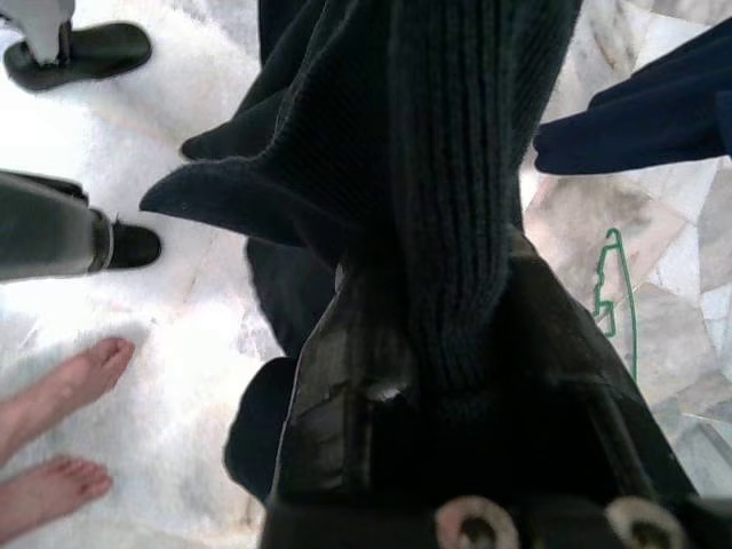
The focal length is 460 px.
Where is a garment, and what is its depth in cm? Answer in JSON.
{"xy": [52, 235], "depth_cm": 33.1}
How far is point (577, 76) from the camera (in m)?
0.953
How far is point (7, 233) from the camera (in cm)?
27.9
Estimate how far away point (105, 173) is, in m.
0.691
